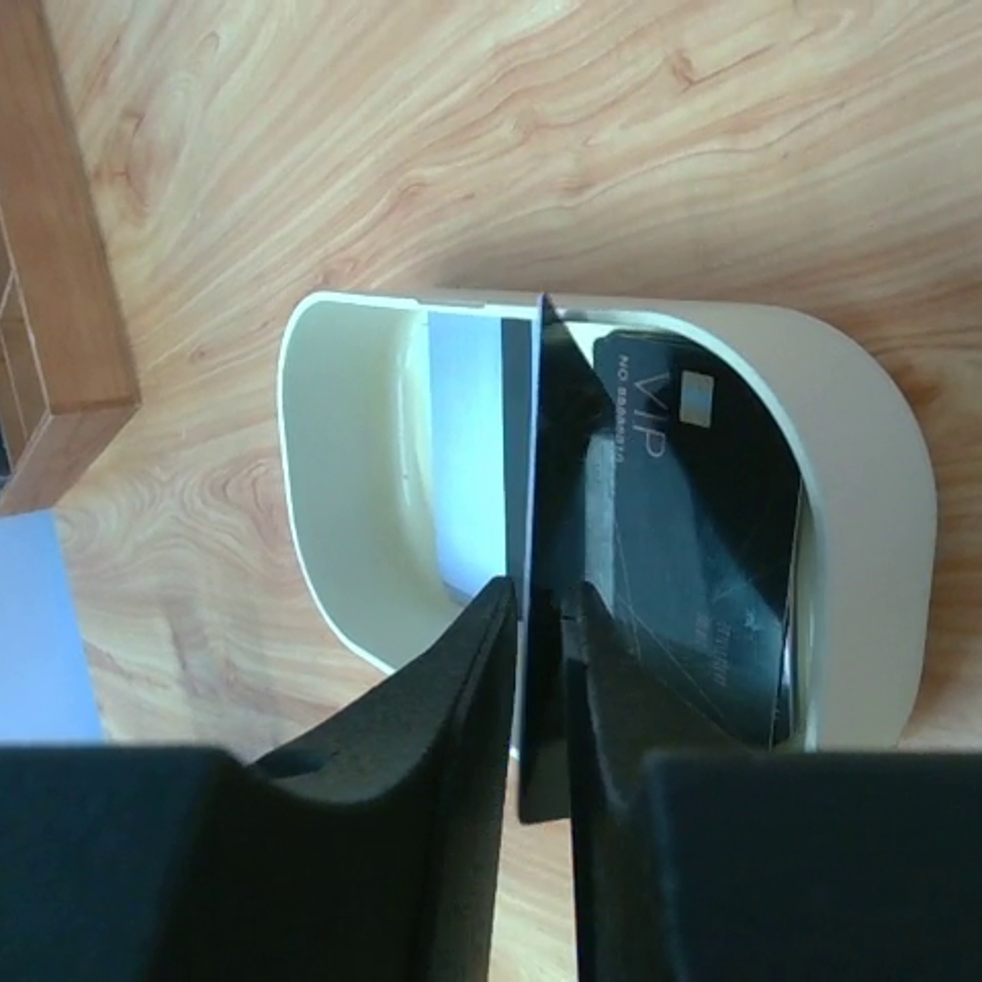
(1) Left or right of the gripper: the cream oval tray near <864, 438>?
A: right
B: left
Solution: A
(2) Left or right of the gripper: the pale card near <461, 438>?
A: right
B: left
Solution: B
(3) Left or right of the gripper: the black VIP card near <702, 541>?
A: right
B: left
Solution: A
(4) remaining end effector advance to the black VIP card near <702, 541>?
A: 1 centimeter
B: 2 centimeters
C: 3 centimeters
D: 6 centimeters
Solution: C
